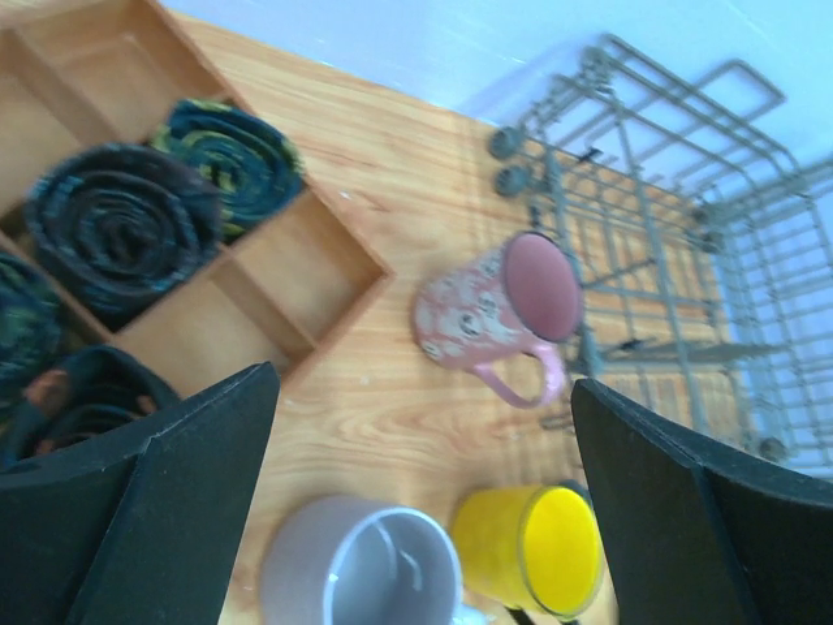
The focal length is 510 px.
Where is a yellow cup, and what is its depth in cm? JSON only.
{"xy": [551, 541], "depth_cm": 40.2}
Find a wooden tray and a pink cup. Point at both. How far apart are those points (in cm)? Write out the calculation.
Wooden tray: at (94, 72), depth ≈ 33.5 cm
Pink cup: at (513, 302), depth ≈ 35.2 cm
Difference in the image plane ≈ 32.1 cm
Depth difference = 35.2 - 33.5 = 1.7 cm
Distance = sqrt(difference in the image plane^2 + depth difference^2) = sqrt(32.1^2 + 1.7^2) = 32.1 cm
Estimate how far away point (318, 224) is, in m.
0.386
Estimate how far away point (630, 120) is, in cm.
61.0
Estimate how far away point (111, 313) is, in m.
0.266
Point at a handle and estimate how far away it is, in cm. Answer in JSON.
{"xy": [544, 352], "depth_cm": 37.0}
